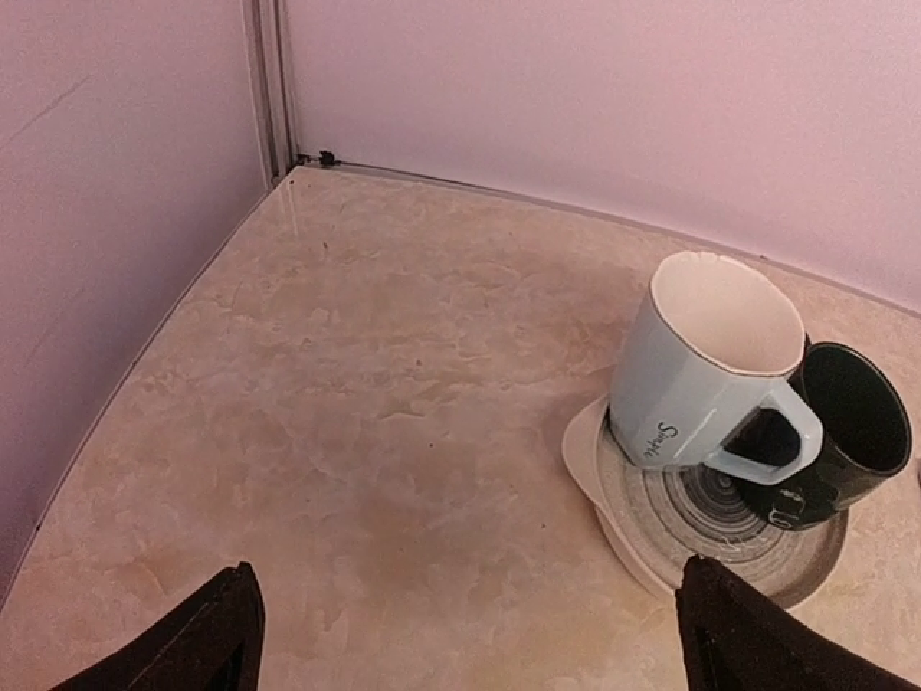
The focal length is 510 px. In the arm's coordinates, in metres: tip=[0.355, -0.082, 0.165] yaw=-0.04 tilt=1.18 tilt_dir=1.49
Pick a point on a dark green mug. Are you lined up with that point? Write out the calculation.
Dark green mug: at (845, 389)
Spot straight below the gripper: (435, 668)
Offset right in the image ≈ 0.243 m
Offset up in the image ≈ 0.119 m
Image right, in the arm's axes = (cos(yaw), sin(yaw)) = (cos(-0.04), sin(-0.04)) = (0.999, -0.040)
Image up, in the arm's axes = (-sin(yaw), cos(yaw)) = (0.040, 0.999)
Move = offset right × image right + offset up × image up = 0.243 × (0.999, -0.040) + 0.119 × (0.040, 0.999) = (0.248, 0.109) m
New position = tip + move = (0.355, -0.082) + (0.248, 0.109) = (0.603, 0.027) m
Length of the move = √(0.248² + 0.109²) = 0.271 m
Lined up (within 0.02 m)? 0.271 ≥ 0.02, so no
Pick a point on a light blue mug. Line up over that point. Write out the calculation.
Light blue mug: at (727, 330)
Spot straight below the gripper: (435, 668)
Offset right in the image ≈ 0.145 m
Offset up in the image ≈ 0.142 m
Image right, in the arm's axes = (cos(yaw), sin(yaw)) = (cos(-0.04), sin(-0.04)) = (0.999, -0.040)
Image up, in the arm's axes = (-sin(yaw), cos(yaw)) = (0.040, 0.999)
Move = offset right × image right + offset up × image up = 0.145 × (0.999, -0.040) + 0.142 × (0.040, 0.999) = (0.151, 0.136) m
New position = tip + move = (0.355, -0.082) + (0.151, 0.136) = (0.506, 0.054) m
Length of the move = √(0.151² + 0.136²) = 0.203 m
Lined up already (within 0.02 m)? 0.203 ≥ 0.02, so no
